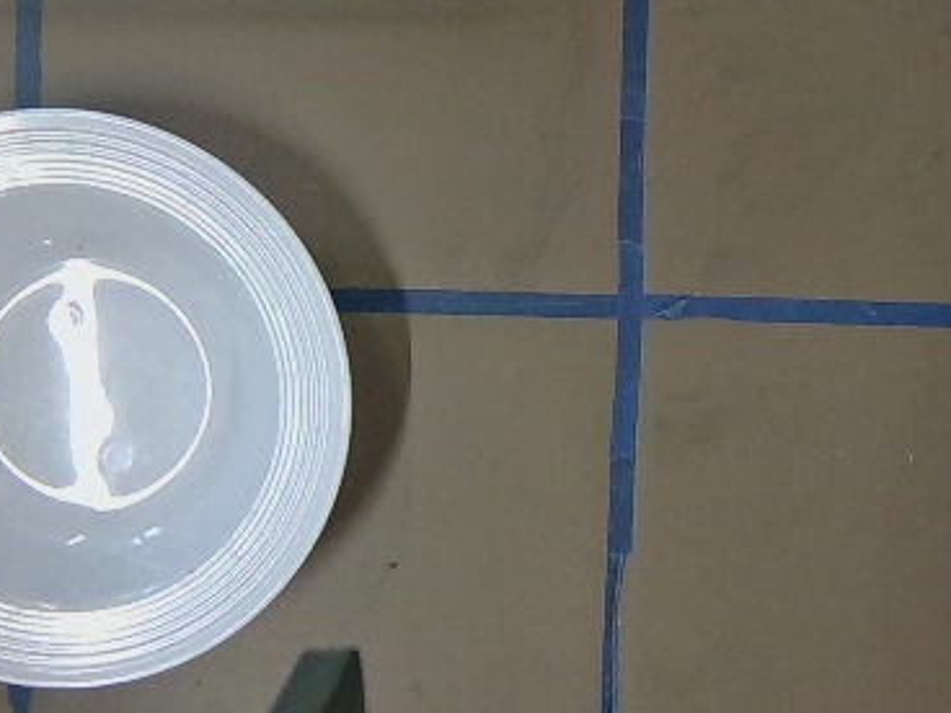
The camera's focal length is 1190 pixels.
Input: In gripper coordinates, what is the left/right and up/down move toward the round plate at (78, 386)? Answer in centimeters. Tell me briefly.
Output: Go 23.8 cm left and 3.2 cm down.
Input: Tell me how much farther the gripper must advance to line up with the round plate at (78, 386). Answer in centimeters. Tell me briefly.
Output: 32.3 cm ahead.
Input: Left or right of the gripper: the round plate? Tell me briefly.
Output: The answer is left.
